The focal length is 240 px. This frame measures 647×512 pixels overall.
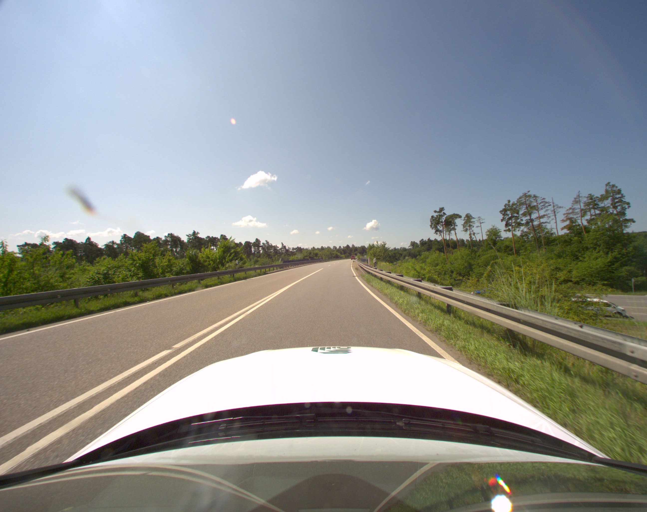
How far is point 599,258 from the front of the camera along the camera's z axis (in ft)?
160

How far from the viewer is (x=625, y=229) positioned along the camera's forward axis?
52.0 metres

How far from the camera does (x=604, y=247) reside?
54.9 meters

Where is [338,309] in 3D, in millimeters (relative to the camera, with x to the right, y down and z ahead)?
(291, 1547, 6874)

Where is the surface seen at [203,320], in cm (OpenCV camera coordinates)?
(-308, 160, 599)

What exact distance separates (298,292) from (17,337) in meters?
7.36

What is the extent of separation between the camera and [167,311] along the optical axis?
23.2ft

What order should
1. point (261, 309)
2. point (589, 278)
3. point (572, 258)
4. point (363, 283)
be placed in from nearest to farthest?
1. point (261, 309)
2. point (363, 283)
3. point (589, 278)
4. point (572, 258)

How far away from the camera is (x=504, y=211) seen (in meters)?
73.5

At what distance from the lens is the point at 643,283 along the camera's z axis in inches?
1774

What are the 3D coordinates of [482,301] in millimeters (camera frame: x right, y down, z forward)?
(2489, 754, 3911)

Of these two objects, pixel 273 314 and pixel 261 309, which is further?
pixel 261 309

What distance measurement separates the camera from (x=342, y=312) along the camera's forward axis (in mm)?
6570

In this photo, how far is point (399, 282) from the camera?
8.73 m

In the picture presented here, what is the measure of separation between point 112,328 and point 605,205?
93.3m

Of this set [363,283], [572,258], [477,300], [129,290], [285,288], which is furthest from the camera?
[572,258]

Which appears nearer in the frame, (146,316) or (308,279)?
(146,316)

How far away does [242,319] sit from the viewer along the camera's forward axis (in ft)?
19.7

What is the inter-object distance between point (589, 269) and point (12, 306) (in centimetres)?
7359

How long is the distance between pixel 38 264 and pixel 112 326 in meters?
7.19

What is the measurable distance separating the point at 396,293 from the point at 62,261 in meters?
13.4

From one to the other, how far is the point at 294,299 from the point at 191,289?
6202 millimetres

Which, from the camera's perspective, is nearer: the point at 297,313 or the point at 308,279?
the point at 297,313
